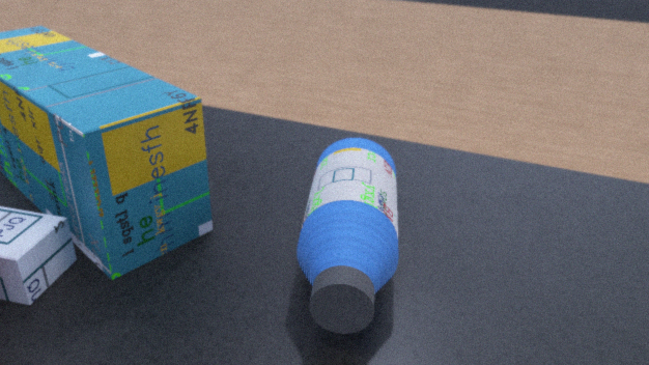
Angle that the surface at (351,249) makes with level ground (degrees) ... 30 deg
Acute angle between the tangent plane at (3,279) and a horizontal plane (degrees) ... 90 deg
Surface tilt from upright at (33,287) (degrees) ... 0 deg
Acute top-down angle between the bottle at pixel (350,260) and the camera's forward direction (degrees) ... 5 deg
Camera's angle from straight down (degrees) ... 60 deg
